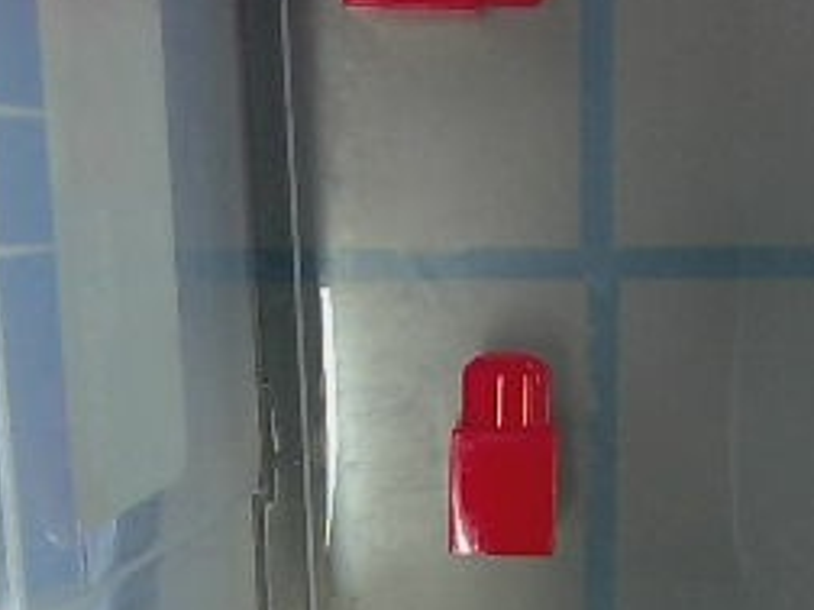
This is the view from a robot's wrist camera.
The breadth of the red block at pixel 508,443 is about 3.0 centimeters.
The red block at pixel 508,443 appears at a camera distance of 43.0 centimeters.
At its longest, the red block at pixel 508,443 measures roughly 6.0 centimeters.
